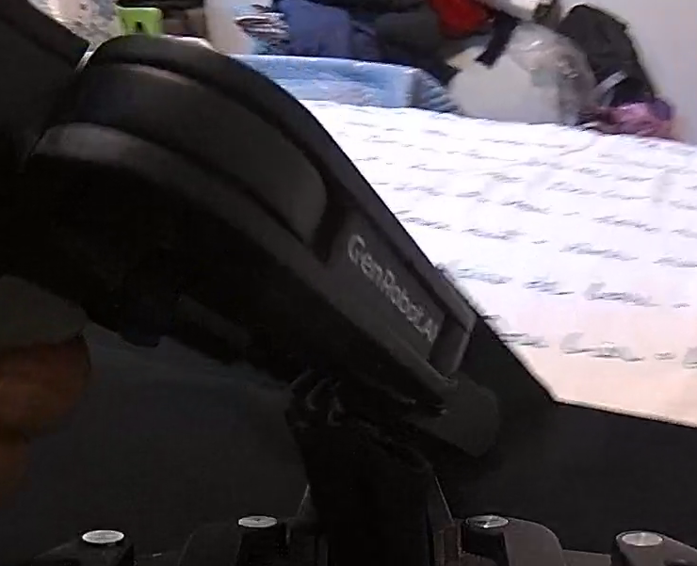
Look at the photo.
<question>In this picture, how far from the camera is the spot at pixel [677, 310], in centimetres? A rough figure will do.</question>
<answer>From the lens, the spot at pixel [677, 310] is about 35 centimetres away.</answer>
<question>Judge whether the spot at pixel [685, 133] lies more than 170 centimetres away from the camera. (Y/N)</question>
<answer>Y</answer>
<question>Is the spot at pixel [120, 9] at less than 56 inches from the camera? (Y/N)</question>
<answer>N</answer>
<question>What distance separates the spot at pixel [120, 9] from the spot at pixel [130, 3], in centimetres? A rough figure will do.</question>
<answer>The real-world distance between the spot at pixel [120, 9] and the spot at pixel [130, 3] is approximately 16 centimetres.</answer>
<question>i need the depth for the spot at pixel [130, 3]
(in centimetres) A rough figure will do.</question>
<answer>The estimated depth of the spot at pixel [130, 3] from the camera is 271 centimetres.</answer>
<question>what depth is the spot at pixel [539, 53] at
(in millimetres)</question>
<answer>The spot at pixel [539, 53] sits 1958 millimetres from the camera.</answer>
